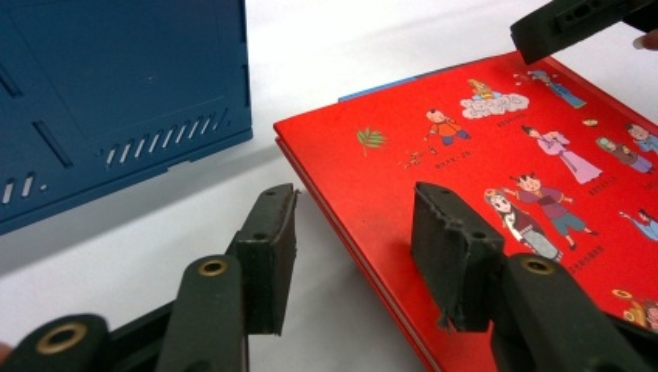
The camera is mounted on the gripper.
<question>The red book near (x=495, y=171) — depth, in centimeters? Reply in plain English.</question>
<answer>Its depth is about 13.7 cm.</answer>
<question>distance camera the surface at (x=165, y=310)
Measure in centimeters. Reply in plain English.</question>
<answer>Around 6.5 cm.</answer>
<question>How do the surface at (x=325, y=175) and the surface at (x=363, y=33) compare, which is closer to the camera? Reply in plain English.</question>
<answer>The nearer one is the surface at (x=325, y=175).</answer>
